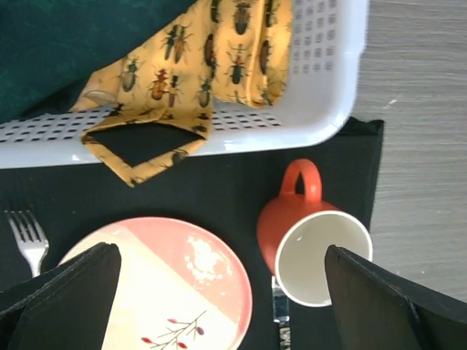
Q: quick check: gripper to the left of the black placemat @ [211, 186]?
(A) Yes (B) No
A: (B)
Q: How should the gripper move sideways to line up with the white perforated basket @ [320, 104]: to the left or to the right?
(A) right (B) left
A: (A)
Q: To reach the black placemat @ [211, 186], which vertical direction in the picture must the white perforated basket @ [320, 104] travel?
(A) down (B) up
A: (A)
